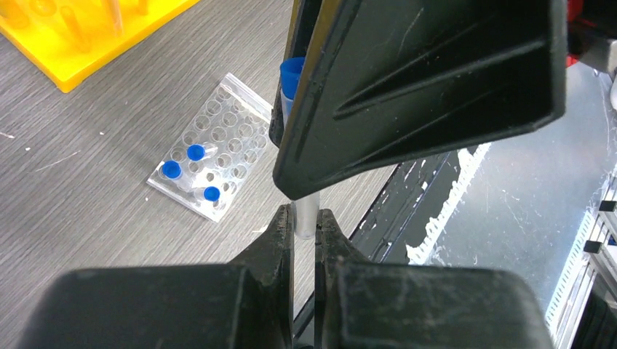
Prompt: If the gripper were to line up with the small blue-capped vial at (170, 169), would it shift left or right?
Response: left

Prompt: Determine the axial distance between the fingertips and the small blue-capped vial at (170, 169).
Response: roughly 7.7 cm

